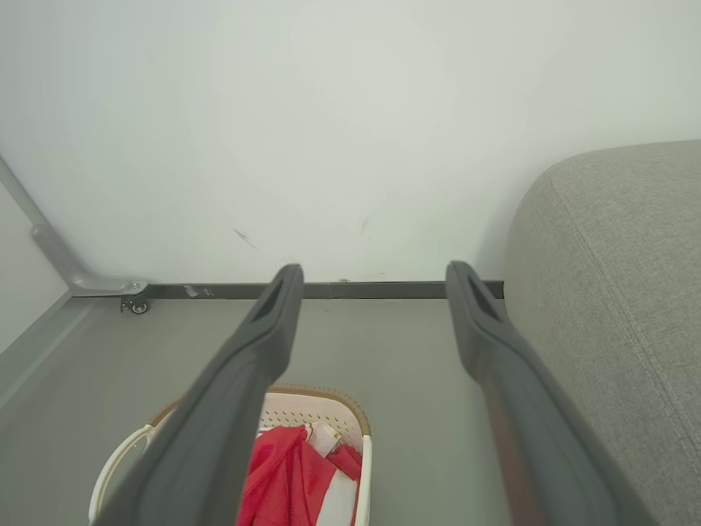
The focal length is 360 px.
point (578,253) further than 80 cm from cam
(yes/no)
no

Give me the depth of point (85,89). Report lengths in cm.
60.3 cm

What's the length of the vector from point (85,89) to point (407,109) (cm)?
54.8 cm

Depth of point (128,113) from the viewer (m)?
0.617 m

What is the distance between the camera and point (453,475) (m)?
0.490 m

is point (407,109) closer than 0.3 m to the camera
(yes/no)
no

